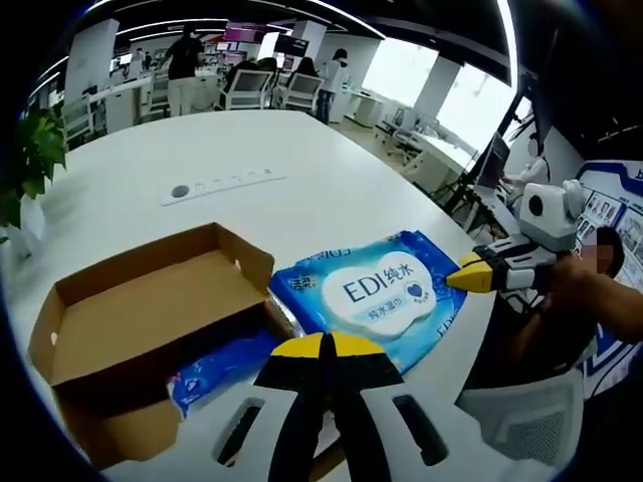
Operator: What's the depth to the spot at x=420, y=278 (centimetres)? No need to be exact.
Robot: 18 centimetres
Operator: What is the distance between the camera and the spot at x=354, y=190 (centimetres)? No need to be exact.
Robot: 53 centimetres
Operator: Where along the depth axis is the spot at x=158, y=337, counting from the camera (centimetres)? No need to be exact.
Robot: 12 centimetres
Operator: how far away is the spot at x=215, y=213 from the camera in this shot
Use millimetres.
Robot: 338 millimetres
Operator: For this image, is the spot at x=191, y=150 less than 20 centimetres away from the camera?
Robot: No
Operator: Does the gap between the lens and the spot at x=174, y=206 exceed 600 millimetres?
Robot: No
